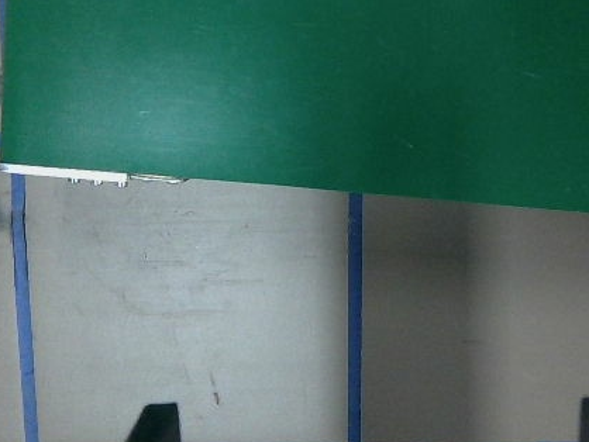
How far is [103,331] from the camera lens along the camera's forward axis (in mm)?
496

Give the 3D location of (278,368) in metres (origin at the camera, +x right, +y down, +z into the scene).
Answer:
(-0.012, 0.110, 0.498)

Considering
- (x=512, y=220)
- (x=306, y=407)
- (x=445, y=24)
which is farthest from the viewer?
(x=306, y=407)

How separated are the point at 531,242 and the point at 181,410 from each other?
0.291m

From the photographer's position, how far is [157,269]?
0.486 m

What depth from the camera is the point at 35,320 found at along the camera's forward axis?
0.496 m

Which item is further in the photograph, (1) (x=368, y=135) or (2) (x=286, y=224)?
(2) (x=286, y=224)

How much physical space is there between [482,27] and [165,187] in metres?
0.244

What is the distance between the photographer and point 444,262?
0.479m

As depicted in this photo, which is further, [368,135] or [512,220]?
[512,220]

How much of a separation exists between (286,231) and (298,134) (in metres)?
0.104

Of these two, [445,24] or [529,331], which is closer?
[445,24]

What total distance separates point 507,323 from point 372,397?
0.381 feet

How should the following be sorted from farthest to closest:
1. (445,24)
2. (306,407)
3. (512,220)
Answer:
(306,407), (512,220), (445,24)

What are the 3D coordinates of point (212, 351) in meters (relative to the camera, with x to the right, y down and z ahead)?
(-0.061, 0.097, 0.497)

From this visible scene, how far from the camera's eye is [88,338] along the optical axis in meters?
0.498

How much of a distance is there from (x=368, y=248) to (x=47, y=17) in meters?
0.262

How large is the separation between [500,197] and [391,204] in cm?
9.4

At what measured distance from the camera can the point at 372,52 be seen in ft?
1.270

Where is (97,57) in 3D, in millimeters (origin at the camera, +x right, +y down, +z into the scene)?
(-117, -98, 389)

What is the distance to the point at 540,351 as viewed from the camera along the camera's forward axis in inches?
19.27

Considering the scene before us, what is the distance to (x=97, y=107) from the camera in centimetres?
39.4

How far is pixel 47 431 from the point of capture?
512 mm
